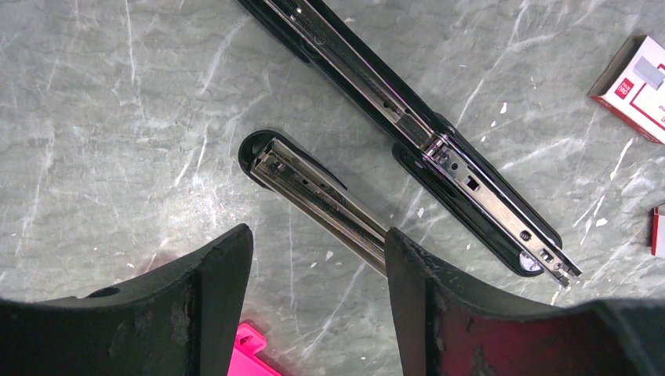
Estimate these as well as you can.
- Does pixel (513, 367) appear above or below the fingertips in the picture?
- Below
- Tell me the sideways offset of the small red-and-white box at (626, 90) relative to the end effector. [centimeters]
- Right by 18.3 centimeters
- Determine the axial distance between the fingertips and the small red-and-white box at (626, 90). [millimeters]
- 95 millimeters
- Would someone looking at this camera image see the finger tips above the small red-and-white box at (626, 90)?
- No
